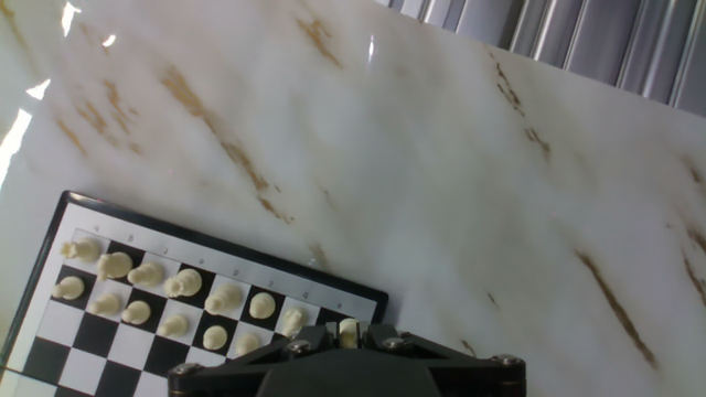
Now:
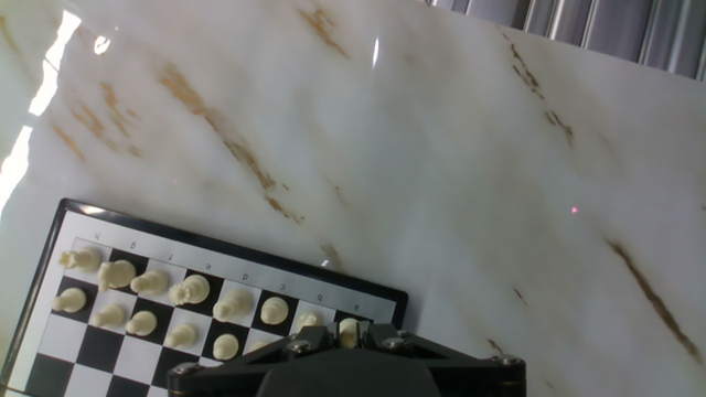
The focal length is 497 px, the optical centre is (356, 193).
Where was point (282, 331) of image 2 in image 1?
[269, 325]
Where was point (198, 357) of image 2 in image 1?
[188, 347]
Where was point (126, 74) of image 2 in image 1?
[129, 73]
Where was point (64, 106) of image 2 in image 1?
[68, 102]
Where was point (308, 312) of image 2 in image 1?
[294, 308]
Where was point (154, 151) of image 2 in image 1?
[154, 149]
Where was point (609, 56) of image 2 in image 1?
[588, 79]
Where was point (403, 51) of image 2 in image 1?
[394, 64]
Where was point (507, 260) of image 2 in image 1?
[483, 267]
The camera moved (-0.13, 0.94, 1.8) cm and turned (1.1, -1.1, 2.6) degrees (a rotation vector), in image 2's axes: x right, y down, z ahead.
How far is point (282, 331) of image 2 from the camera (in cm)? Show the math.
Same point in image 1: (269, 325)
Lens distortion: small
With the camera's turn undone = (269, 325) rotated by (-1.1, 1.1, -2.6) degrees = (285, 338)
Parallax in y = 338 - 331 = 7 px, too small to triangulate
Depth ≈ 28.6 cm
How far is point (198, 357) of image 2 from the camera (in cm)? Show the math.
Same point in image 1: (188, 347)
Lens distortion: small
With the camera's turn undone = (188, 347) rotated by (-1.1, 1.1, -2.6) degrees = (205, 364)
Parallax in x = 205 - 198 = 7 px, too small to triangulate
Depth ≈ 28.3 cm
